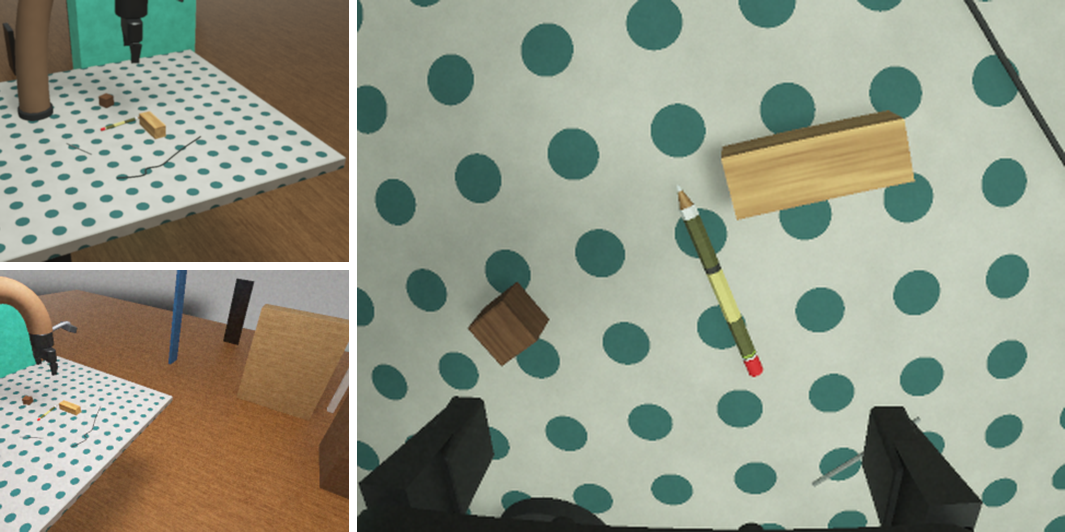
How far from the camera would you say the block near x=817, y=165 is? Answer in m. Just the number. 0.283
How much distance lies between the block near x=817, y=165 and the pencil near x=718, y=282, point to point? Answer in m. Just the number. 0.085
For this image, determine the depth of the pencil near x=718, y=282. Answer in m. Just the number. 0.330
Judging from the image, how far is the spot at x=975, y=40 from the spot at x=682, y=410? Answer in m. Just the number. 0.264
Which one is more distant from the lens: the spot at x=538, y=347 or the spot at x=738, y=135? spot at x=538, y=347
Say whether the spot at x=546, y=348 sits closer to the lens than the spot at x=832, y=193 does. No.
How far is the spot at x=975, y=40 from where the picture was taken? Answer in m. Just the number. 0.287
Depth of the spot at x=940, y=429 from the viewer? Answer in m. Just the number. 0.370
